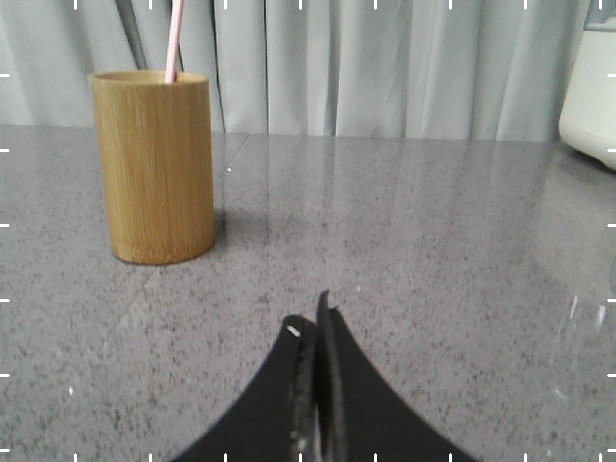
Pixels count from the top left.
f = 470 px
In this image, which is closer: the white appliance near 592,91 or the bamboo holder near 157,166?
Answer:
bamboo holder
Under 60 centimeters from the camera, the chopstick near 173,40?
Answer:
Yes.
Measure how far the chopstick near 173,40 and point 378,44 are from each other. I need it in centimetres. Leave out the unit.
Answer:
42.1
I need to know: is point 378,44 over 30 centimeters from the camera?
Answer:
Yes.
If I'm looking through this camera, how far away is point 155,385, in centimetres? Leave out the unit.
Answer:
24.0
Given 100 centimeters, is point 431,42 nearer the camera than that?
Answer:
Yes.
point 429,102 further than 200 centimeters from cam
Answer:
No.
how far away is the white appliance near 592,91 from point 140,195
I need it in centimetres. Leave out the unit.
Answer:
55.7
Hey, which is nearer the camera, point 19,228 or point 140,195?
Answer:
point 140,195
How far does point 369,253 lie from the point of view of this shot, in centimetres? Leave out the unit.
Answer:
38.1
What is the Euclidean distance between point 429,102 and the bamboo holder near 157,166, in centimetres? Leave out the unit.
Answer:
51.6
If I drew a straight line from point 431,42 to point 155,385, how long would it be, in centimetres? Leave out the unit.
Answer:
61.8
